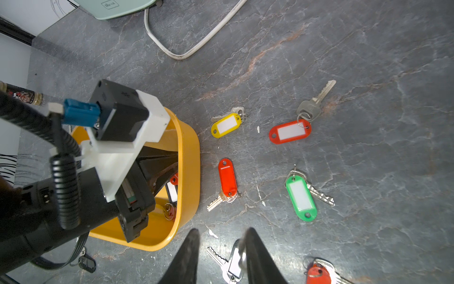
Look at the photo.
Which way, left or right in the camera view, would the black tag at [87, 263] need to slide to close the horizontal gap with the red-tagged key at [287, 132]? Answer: right
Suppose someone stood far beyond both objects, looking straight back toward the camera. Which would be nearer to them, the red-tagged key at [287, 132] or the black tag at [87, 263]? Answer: the black tag
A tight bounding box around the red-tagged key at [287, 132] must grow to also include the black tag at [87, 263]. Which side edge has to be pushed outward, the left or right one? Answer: left
